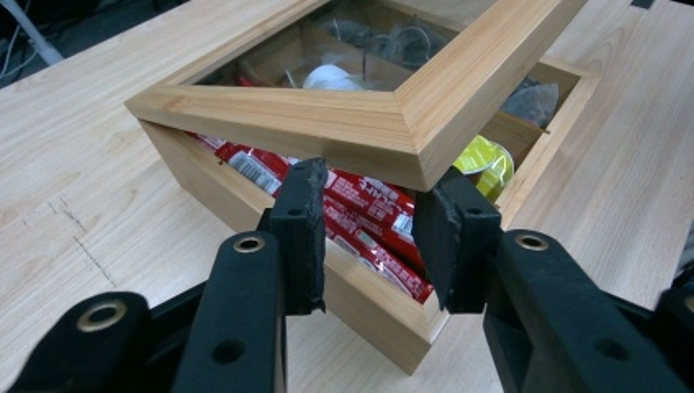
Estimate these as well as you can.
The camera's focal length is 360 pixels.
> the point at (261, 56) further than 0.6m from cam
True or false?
False.
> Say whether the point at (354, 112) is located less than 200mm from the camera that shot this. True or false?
True.
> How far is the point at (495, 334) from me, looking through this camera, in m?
Roughly 0.075m.
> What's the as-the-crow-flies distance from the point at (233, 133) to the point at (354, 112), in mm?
Roughly 79mm.
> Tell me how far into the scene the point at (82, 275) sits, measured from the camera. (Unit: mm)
Roughly 247mm.
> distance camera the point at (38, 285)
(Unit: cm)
Roughly 24.4cm.
